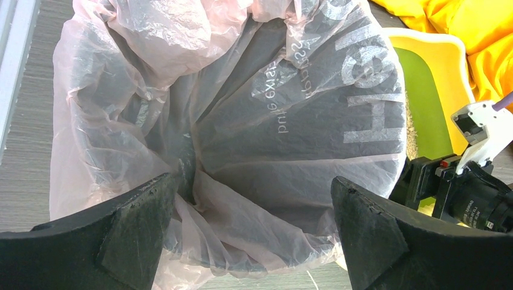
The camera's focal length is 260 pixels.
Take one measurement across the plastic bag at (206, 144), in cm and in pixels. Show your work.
True size ≈ 23.1 cm
Edge pixels: (53, 144), (405, 144)
Apparent size = 405 − 53 = 352 px
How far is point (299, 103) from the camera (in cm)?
24.7
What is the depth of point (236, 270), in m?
0.14
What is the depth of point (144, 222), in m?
0.11
